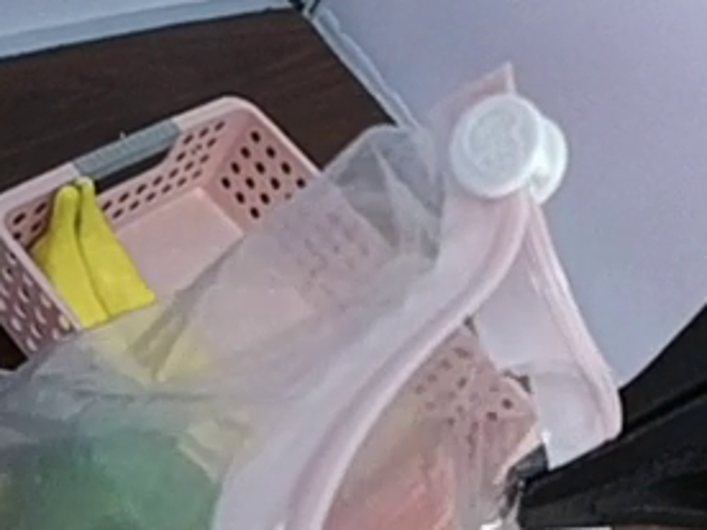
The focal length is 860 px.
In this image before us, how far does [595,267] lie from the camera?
29.87 inches

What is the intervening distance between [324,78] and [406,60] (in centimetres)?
9.5

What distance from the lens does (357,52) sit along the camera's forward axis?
0.83m

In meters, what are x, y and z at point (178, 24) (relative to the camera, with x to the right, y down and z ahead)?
(-0.150, -0.208, 0.713)

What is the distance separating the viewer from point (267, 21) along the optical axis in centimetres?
77.9

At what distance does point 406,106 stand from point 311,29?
0.12 meters

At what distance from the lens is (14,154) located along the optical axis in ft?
1.78

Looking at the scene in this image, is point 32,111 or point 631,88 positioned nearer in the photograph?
point 32,111

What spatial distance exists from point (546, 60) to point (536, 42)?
18 mm

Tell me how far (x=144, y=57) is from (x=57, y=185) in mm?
253

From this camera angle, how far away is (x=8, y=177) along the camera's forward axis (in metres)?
0.53

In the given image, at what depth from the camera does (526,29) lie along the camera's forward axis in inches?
28.73

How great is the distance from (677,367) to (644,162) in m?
0.57

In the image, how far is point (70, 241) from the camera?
457 millimetres

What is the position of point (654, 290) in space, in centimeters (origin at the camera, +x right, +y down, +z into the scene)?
(26.5, 2.1, 72.9)

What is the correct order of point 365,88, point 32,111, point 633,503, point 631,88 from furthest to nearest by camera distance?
point 365,88, point 631,88, point 32,111, point 633,503

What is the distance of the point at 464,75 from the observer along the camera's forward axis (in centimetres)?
78.3

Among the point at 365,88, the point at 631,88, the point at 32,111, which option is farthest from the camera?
the point at 365,88

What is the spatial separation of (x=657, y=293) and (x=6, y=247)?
21.45 inches

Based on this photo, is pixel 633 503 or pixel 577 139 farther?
pixel 577 139

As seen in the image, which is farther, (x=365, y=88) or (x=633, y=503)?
(x=365, y=88)

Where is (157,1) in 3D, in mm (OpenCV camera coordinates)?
(-169, -230, 715)

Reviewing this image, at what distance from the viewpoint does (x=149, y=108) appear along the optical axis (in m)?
0.63
